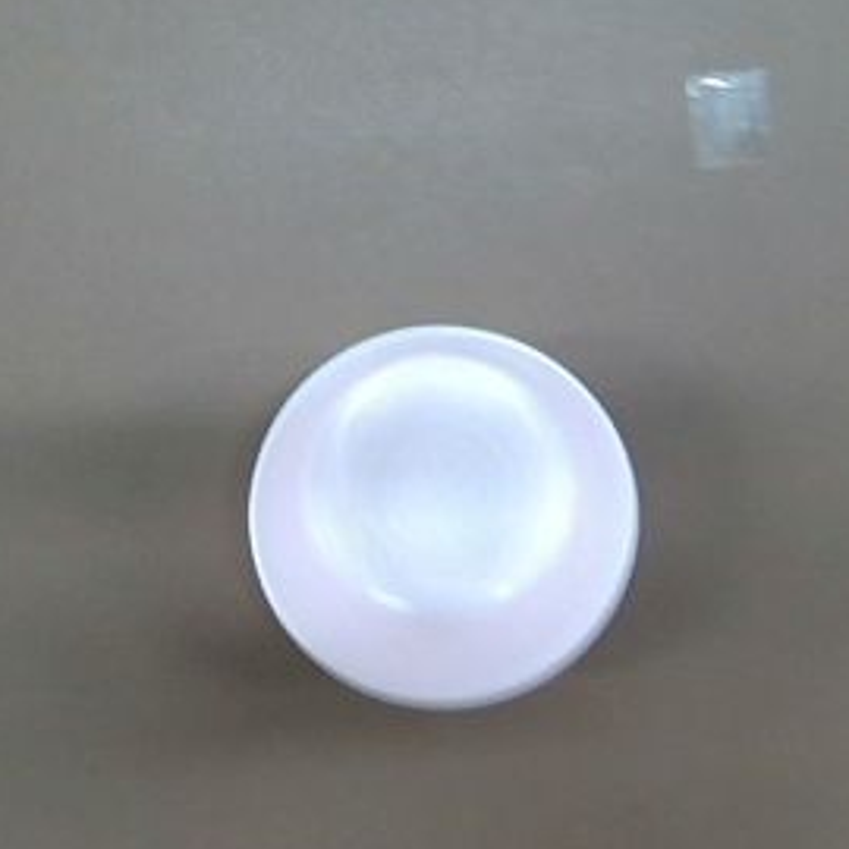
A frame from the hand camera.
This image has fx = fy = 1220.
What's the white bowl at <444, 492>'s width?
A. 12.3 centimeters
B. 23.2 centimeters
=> A
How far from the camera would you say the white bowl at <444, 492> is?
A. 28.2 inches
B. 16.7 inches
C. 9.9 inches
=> B
